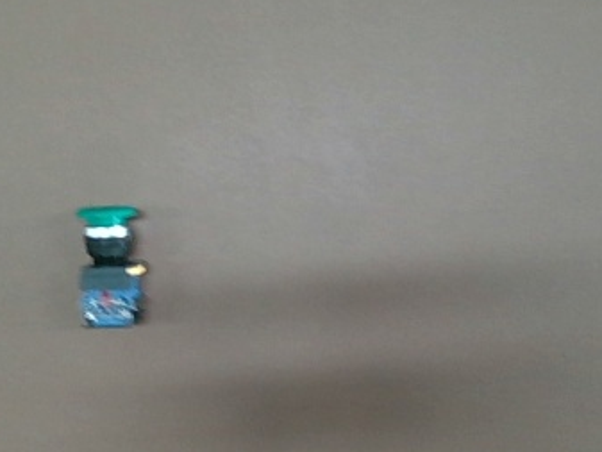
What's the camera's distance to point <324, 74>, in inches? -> It's 18.0 inches away.
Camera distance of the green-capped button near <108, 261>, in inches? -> It's about 17.4 inches away.
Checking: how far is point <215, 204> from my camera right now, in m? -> Maybe 0.462 metres.
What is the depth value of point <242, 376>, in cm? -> 46.5 centimetres.
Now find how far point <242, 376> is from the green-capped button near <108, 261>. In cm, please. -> It comes to 11.8 centimetres.
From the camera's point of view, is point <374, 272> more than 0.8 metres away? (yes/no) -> No
